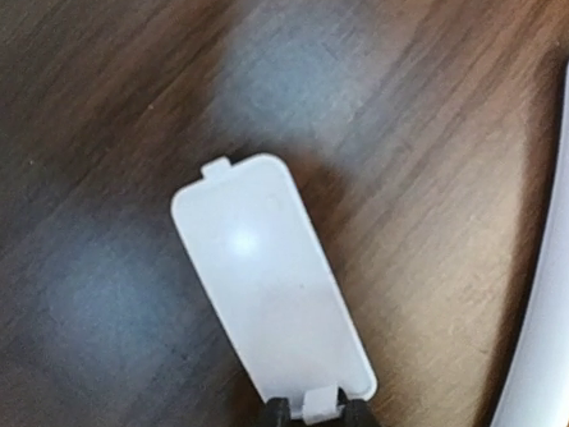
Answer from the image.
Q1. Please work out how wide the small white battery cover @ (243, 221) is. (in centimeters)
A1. The small white battery cover @ (243, 221): about 2.6 centimeters.

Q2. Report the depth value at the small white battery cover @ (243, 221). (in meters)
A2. I'd say 0.089 meters.

